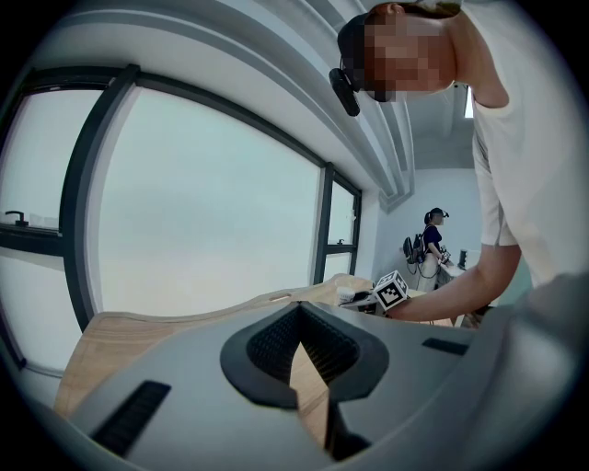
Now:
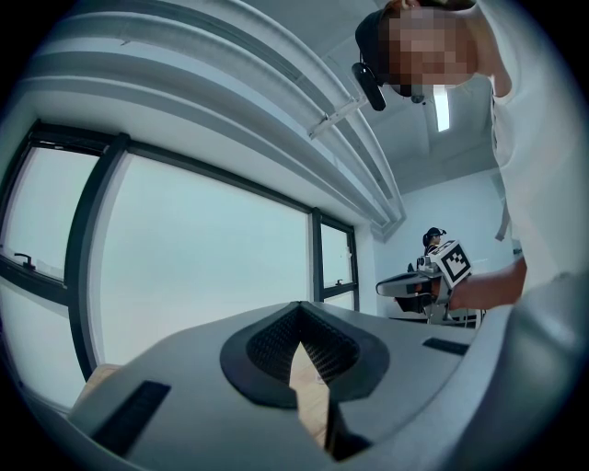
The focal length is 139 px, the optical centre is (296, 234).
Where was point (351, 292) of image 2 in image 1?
[349, 254]
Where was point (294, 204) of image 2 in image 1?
[310, 155]
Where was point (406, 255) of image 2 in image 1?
[406, 229]
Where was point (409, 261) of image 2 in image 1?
[407, 235]
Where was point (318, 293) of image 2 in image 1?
[322, 250]
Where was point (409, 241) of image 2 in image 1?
[411, 216]
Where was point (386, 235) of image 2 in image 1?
[390, 206]
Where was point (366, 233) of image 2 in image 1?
[374, 199]
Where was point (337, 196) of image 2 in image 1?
[354, 154]
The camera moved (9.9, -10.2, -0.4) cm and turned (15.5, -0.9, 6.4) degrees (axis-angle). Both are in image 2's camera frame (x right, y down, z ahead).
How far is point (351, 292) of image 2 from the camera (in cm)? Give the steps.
In image 1: (349, 254)
Lens distortion: small
Corrected for the turn = (349, 254) rotated by (-15.5, 0.9, -6.4) degrees = (360, 288)
Parallax in x = 360 - 351 = 9 px, too small to triangulate
Estimated depth: about 184.9 cm
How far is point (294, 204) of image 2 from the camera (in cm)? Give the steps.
In image 1: (310, 155)
Lens distortion: too large to triangulate
Estimated depth: about 130.4 cm
